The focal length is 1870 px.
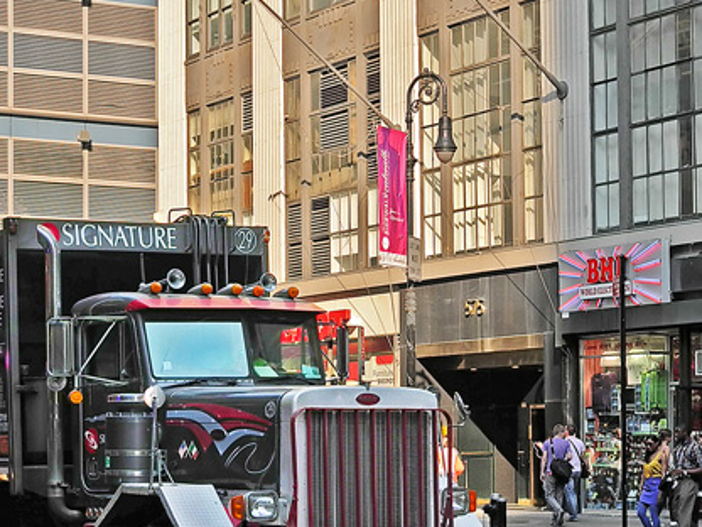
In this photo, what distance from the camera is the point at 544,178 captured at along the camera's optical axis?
40.2m

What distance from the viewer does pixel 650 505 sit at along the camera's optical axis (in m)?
28.5

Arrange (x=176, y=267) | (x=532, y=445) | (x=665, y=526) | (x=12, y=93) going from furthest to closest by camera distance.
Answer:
(x=12, y=93) → (x=532, y=445) → (x=665, y=526) → (x=176, y=267)

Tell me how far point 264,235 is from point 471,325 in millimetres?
26030

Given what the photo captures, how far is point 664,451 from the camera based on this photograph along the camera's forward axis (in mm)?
30153

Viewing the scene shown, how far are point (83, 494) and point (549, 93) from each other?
26440mm

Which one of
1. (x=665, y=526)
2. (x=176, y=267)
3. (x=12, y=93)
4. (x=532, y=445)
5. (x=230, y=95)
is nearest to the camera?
(x=176, y=267)

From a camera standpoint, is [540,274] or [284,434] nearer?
[284,434]

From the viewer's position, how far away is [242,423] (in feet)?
45.3

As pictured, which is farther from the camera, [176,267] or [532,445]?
[532,445]

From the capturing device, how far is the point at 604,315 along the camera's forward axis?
3834 cm

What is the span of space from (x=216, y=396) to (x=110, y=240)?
234cm

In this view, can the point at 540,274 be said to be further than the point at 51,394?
Yes

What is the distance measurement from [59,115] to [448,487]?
5339 cm

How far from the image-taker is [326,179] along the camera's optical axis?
4790 centimetres

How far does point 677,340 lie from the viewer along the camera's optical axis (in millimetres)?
37431

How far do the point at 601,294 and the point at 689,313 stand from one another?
7.35 ft

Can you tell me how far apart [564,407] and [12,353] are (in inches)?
998

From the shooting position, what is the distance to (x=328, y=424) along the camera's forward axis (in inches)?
535

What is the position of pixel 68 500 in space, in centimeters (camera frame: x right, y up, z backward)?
(-227, -190, -1502)

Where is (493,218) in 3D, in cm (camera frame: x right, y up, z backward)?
(319, 101, -4216)

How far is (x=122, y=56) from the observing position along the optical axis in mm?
67707

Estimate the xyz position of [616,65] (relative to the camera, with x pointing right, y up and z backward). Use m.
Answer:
(5.39, 4.03, -38.18)
